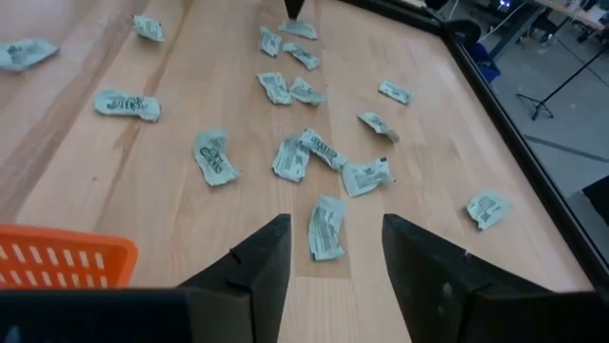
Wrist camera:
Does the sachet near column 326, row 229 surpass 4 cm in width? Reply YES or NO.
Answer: NO
